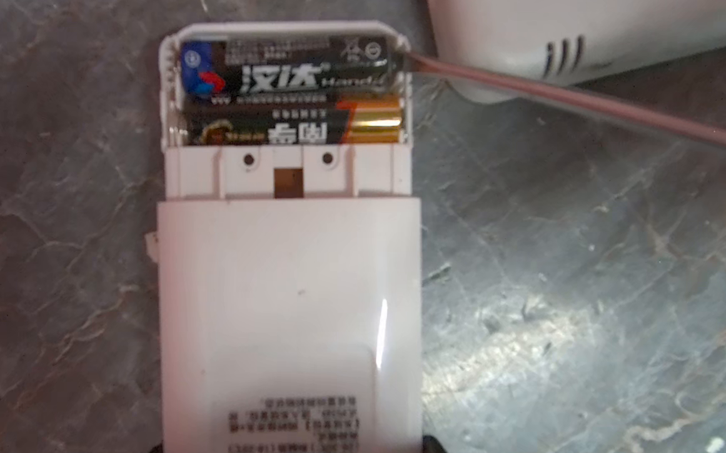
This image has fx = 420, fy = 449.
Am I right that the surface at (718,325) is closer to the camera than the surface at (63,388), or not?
no
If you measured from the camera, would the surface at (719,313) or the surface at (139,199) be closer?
the surface at (139,199)
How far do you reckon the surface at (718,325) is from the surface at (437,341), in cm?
6.5cm
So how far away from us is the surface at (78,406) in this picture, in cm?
9.0cm
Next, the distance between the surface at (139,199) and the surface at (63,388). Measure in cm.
4.6cm
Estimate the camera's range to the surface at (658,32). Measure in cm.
9.2cm
